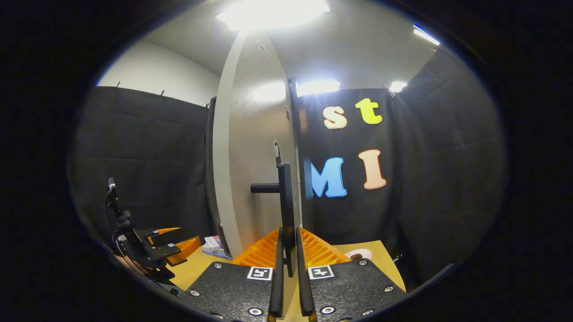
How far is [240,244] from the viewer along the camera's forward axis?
9.8cm

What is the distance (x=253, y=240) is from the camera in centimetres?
11.6

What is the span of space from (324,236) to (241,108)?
1.073 metres

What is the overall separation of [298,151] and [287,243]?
0.398 m

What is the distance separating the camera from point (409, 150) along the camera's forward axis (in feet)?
2.328

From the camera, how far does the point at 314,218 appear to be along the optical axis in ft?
3.110

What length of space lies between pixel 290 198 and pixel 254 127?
9.8 centimetres

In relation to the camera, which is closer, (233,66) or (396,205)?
(233,66)

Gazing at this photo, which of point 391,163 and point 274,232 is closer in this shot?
point 274,232

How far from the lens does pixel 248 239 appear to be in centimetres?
11.0

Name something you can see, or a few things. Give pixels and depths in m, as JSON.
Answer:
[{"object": "dark handle", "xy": [287, 210], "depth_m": 0.119}]

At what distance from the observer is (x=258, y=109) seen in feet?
0.558

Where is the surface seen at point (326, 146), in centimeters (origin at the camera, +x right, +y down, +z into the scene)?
(28.5, -15.1, 102.1)

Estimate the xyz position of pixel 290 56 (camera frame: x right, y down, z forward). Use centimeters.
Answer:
(4.3, -182.9, 154.9)

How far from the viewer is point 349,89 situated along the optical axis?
3.466 feet

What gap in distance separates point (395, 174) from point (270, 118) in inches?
39.78

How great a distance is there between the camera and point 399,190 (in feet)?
2.543

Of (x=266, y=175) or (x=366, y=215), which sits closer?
(x=266, y=175)
